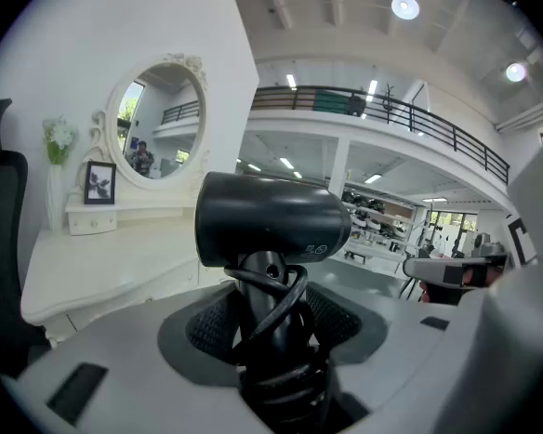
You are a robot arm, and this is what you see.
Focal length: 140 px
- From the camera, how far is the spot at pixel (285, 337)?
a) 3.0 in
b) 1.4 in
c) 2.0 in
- a) 3.0 in
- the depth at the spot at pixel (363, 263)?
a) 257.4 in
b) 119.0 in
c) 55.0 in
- b) 119.0 in
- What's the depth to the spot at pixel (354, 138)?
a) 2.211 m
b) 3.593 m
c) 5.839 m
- a) 2.211 m
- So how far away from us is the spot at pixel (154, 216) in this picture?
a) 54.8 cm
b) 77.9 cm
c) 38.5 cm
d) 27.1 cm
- a) 54.8 cm
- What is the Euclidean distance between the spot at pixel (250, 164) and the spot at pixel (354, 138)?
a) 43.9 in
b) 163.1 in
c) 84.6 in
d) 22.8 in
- b) 163.1 in
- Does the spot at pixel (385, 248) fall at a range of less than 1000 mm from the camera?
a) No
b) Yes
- a) No
